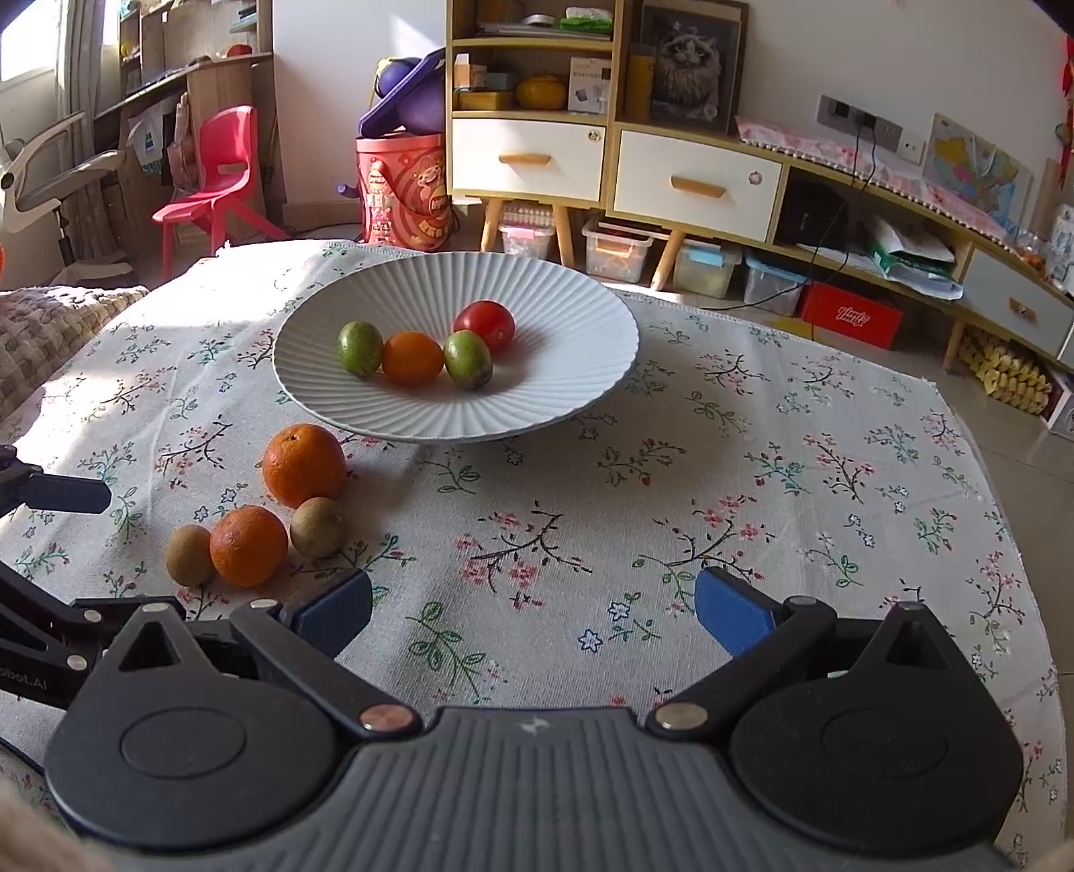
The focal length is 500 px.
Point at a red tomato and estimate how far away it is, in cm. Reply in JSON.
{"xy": [486, 325], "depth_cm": 29.5}
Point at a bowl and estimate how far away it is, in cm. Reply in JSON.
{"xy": [591, 375], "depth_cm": 25.9}
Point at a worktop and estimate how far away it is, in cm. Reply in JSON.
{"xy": [772, 470], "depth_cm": 26.4}
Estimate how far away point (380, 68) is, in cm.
97.3
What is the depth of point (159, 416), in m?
0.27
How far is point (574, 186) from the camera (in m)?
1.03
